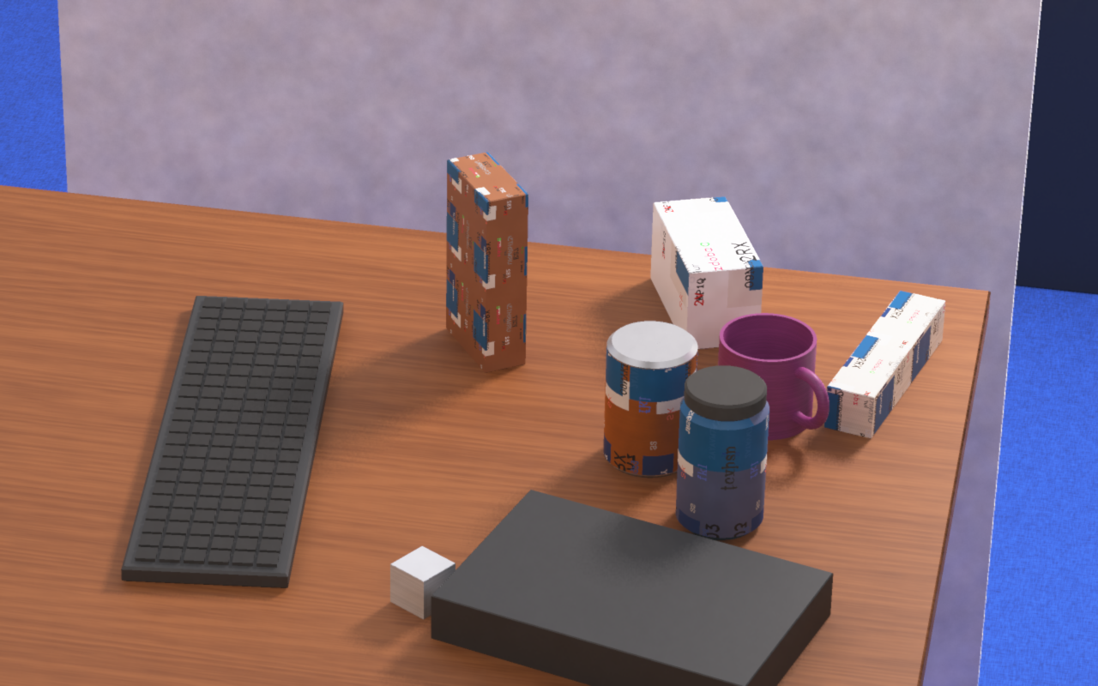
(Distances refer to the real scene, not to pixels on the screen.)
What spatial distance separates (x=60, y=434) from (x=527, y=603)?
490 millimetres

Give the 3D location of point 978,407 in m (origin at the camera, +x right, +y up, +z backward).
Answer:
(0.429, -0.065, -3.744)

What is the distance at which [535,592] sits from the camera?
2844 millimetres

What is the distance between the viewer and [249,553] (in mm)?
2925

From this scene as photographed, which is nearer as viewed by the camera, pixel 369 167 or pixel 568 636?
pixel 568 636

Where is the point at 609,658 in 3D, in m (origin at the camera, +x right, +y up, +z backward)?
(0.045, -0.234, -2.787)

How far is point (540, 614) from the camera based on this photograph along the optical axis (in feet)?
9.25

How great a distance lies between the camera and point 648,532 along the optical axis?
2.92m

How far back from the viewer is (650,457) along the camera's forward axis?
3.05 metres

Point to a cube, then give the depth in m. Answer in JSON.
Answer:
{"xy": [419, 580], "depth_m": 2.866}

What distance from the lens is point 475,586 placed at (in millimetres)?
2849

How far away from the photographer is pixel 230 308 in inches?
128.39

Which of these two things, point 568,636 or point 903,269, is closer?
point 568,636

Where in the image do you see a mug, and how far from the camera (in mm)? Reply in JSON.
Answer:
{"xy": [779, 367], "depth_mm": 3084}

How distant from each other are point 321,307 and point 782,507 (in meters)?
0.48

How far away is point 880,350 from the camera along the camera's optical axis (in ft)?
10.40

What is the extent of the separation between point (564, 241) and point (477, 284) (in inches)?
22.34

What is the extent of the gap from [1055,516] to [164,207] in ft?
5.24
